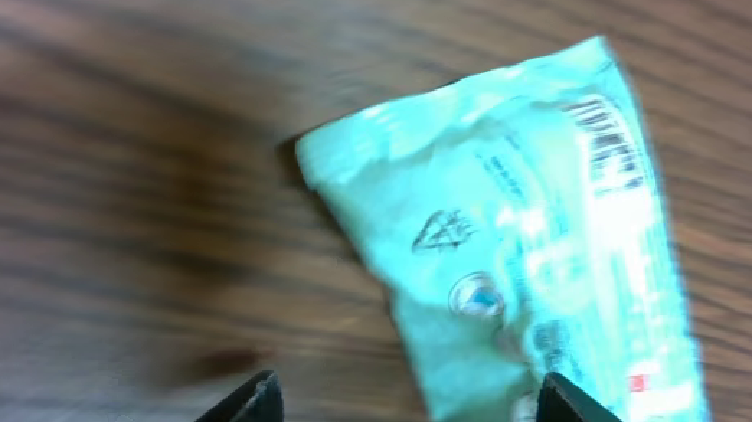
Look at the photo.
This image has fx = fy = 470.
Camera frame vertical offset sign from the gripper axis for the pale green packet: up
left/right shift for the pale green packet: right by 1.8cm
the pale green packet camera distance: 11.0cm
